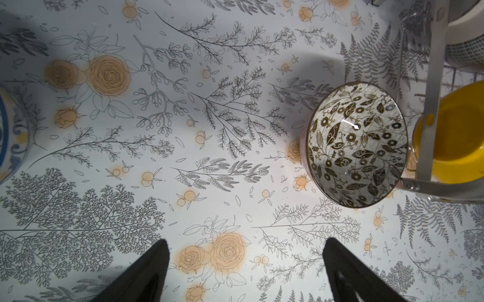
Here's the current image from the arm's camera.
Q: Tell me how to nudge the arm so it's aiming right at the dark floral bowl at (x=355, y=136). Use a full sentence.
A: To line the gripper up with the dark floral bowl at (x=355, y=136), it should move 14.2 cm right and 0.4 cm up.
Q: What's the distance to the dark floral bowl at (x=355, y=136) from the camera position? Use a full sentence.
A: The distance between the lens and the dark floral bowl at (x=355, y=136) is 21.8 cm.
